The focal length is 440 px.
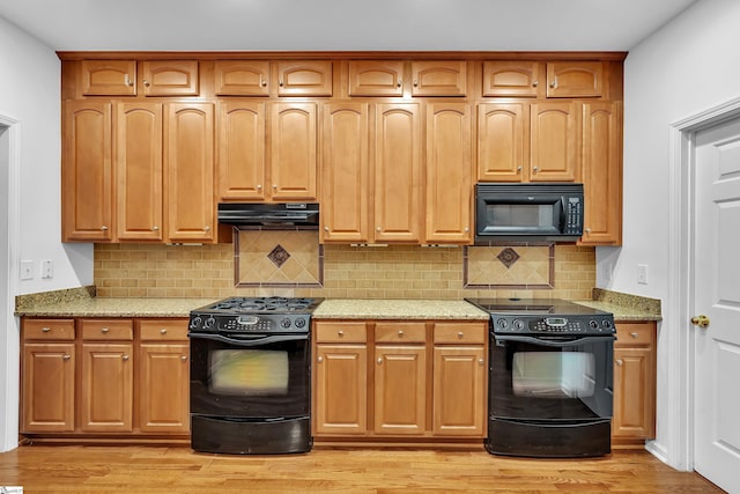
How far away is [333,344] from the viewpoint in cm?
285

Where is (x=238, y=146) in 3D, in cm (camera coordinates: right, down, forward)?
(-94, -72, 315)

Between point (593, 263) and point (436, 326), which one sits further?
point (593, 263)

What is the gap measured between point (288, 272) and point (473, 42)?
2.15m

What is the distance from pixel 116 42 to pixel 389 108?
1.90 metres

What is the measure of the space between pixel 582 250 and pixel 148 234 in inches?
130

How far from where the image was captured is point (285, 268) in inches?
139

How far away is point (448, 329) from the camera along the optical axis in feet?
9.34

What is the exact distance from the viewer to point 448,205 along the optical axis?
3139 millimetres

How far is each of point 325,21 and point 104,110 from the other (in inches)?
68.2

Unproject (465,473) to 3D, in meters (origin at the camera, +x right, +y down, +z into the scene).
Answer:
(0.56, 1.34, 2.62)

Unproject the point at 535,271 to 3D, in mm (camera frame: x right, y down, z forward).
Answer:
(1322, 194, 3525)

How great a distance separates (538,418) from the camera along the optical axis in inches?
109

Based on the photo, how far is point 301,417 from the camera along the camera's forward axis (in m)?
2.82

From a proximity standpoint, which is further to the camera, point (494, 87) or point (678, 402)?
point (494, 87)

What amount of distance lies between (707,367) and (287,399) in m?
2.50

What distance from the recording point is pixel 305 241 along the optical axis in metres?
3.53

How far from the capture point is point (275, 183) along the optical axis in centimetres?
314

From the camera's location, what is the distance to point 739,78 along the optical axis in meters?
2.24

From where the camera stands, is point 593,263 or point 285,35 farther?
point 593,263

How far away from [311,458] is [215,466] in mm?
579
